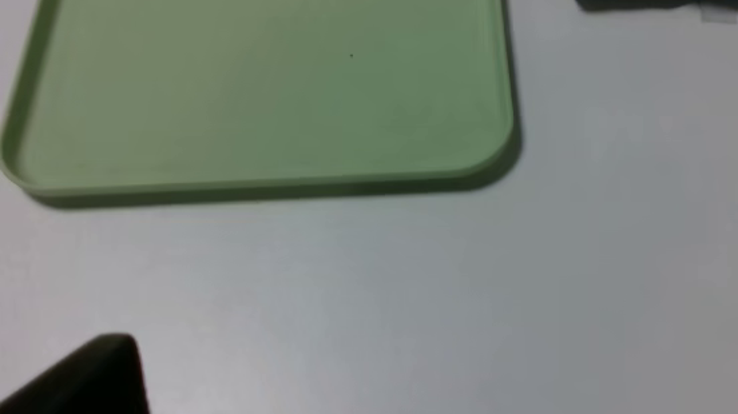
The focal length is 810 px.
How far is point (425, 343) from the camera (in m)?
0.368
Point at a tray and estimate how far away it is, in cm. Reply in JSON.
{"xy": [254, 26], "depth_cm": 47.6}
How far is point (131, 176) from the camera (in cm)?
42.8
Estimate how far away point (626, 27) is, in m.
0.471
